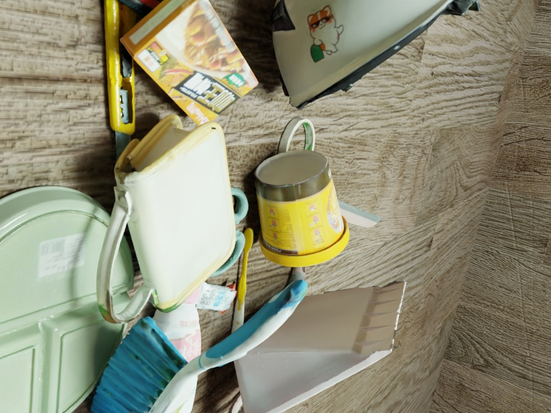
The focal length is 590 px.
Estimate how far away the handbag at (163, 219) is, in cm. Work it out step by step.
Endpoints: (169, 114), (134, 319)
Real size ≈ 19.1 cm
Apparent size = sqrt((169 - 134)^2 + (319 - 114)^2) = 208 px
Distance from the camera = focal length * real size / apparent size = 590 * 19.1 / 208 = 54.2 cm
